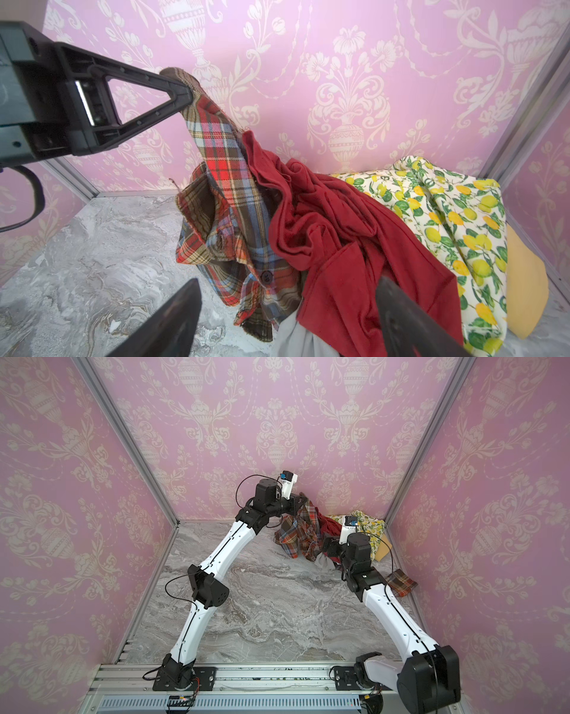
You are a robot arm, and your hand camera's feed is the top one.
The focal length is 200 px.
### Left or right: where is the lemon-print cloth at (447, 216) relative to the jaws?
For the lemon-print cloth at (447, 216), it's right.

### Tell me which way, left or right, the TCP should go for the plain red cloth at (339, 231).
Right, no doubt.

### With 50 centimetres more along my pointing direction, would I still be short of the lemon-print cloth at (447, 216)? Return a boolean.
false

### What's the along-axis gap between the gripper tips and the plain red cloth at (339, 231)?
6.3 inches forward.

